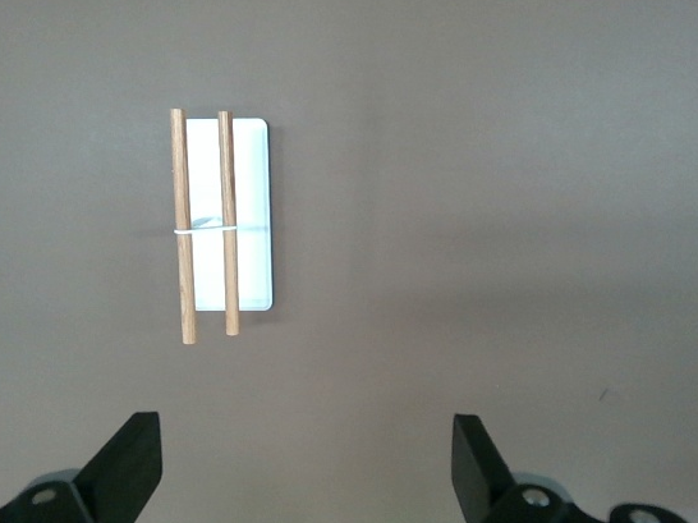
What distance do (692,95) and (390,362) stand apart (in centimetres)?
50.4

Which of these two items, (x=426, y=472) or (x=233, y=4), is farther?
(x=426, y=472)

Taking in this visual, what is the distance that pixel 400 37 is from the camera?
1.953 feet

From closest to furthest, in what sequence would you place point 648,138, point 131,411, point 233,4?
point 233,4 → point 648,138 → point 131,411

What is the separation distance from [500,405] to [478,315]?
5.24 inches

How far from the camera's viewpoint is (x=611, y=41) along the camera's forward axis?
60.2cm

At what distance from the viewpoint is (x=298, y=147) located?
2.015 ft

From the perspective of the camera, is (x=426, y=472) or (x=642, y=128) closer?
(x=642, y=128)

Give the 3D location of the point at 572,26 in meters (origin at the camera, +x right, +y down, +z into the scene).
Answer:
(0.269, -0.284, 0.598)

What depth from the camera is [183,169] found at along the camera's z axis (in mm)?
495

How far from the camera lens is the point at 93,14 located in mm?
582

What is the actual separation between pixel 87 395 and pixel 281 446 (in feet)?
0.897

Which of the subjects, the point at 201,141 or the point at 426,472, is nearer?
the point at 201,141

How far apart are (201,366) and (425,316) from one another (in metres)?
0.305

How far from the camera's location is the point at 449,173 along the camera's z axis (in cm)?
62.4

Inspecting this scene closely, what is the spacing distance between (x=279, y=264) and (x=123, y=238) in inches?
8.00

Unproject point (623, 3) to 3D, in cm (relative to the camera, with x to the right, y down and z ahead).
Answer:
(32.9, -31.0, 59.5)

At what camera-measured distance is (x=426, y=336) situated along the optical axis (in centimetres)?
66.0

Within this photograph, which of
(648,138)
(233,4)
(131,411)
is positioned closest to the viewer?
(233,4)

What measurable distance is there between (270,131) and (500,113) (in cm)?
28.5

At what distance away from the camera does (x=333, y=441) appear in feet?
2.239

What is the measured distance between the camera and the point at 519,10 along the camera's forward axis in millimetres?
593

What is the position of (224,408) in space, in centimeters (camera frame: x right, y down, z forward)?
(-17.0, 20.0, 67.0)
